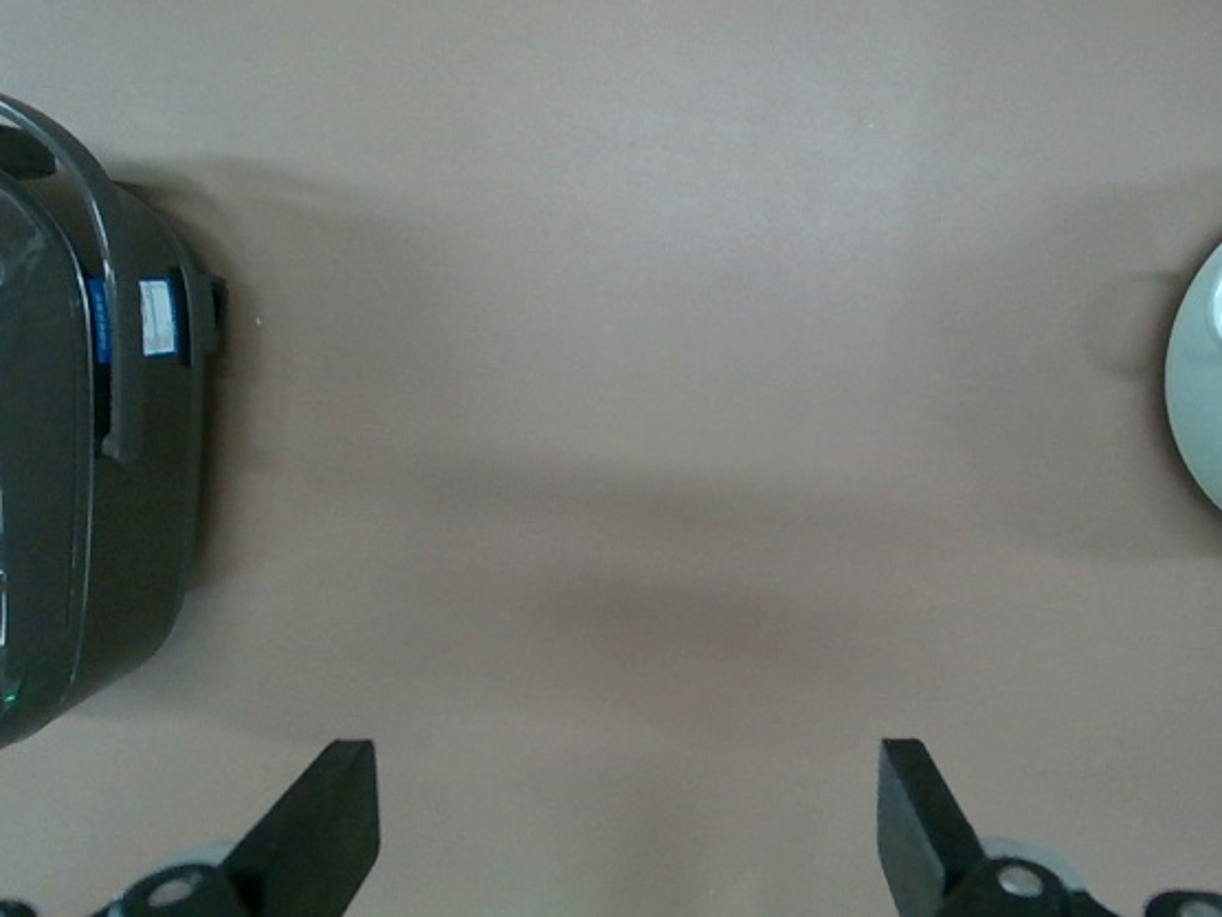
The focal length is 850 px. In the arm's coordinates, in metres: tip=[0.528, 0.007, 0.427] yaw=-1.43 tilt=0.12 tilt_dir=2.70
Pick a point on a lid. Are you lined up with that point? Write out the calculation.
Lid: at (34, 432)
Going straight down, the gripper lands at: (711, 407)
Offset right in the image ≈ -0.344 m
Offset up in the image ≈ 0.018 m (measured parallel to the ground, though from here the point appears below the landing spot)
Image right, in the arm's axes = (cos(yaw), sin(yaw)) = (cos(-1.43), sin(-1.43)) = (0.140, -0.990)
Image up, in the arm's axes = (-sin(yaw), cos(yaw)) = (0.990, 0.140)
Move = offset right × image right + offset up × image up = -0.344 × (0.140, -0.990) + 0.018 × (0.990, 0.140) = (-0.030, 0.343) m
Target = tip + move = (0.528, 0.007) + (-0.030, 0.343) = (0.498, 0.350) m
Distance to move = √((-0.030)² + 0.343²) = 0.344 m
Lined up (within 0.02 m)? 0.344 ≥ 0.02, so no
